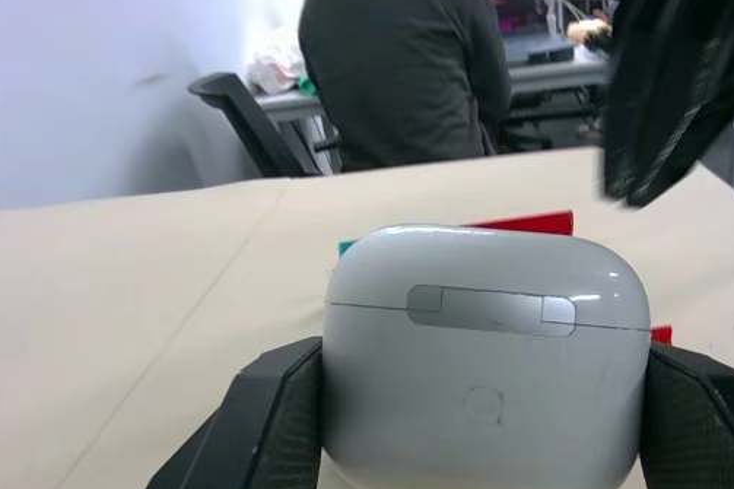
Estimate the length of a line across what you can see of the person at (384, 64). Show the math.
Physical span ≈ 35.3 cm
Edges: (308, 73), (504, 51)
Span in pixels = √((504 - 308)² + (73 - 51)²) = 197 px
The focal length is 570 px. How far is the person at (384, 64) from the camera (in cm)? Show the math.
Depth = focal length × physical span / span in pixels = 570 × 35.3 / 197 = 102.1 cm
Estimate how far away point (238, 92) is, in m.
1.02
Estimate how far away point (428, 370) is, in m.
0.09
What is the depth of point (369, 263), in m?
0.09
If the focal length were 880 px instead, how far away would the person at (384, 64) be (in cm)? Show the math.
Depth = focal length × physical span / span in pixels = 880 × 35.3 / 197 = 157.7 cm
